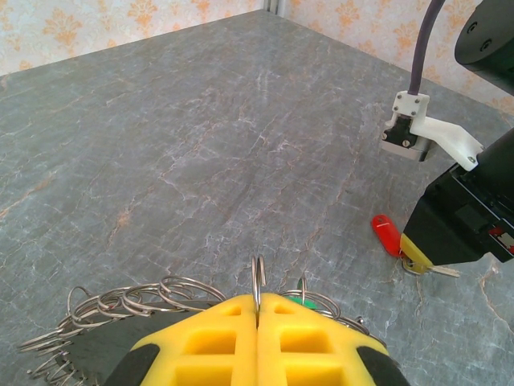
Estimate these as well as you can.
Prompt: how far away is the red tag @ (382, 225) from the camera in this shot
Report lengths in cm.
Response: It's 31.6 cm away.

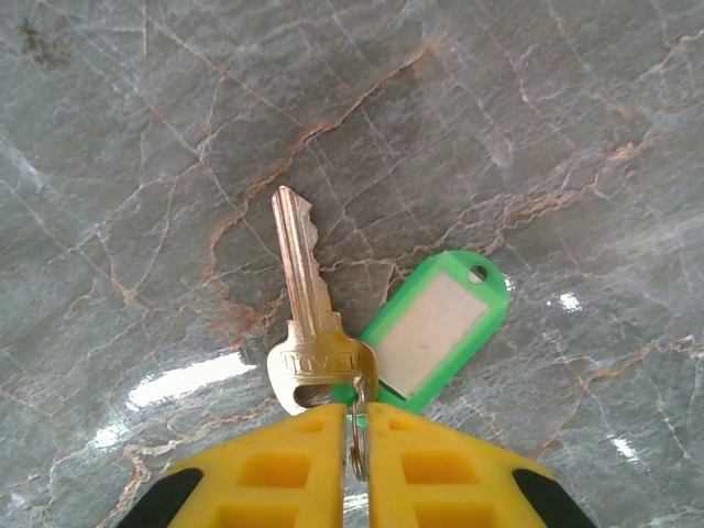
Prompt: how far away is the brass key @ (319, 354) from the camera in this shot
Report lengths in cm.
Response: It's 9.3 cm away.

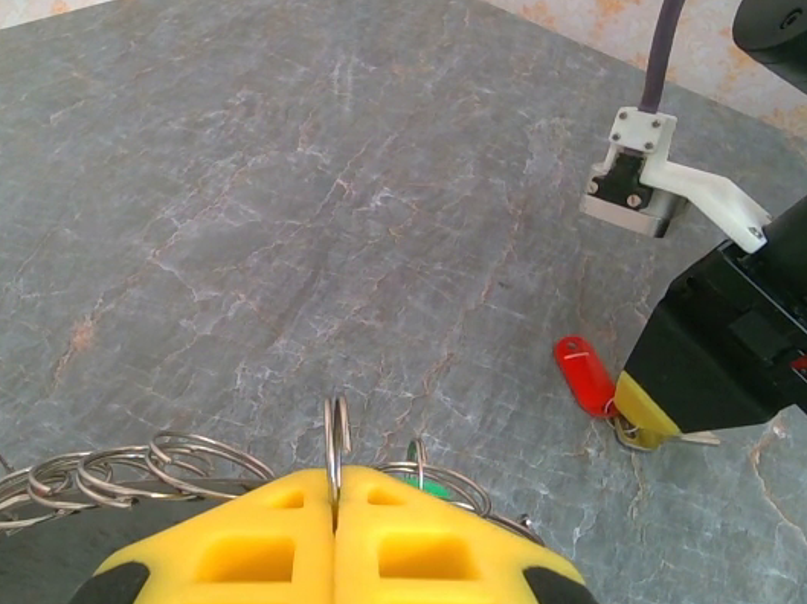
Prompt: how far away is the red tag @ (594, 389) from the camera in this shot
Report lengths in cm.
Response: It's 30.4 cm away.

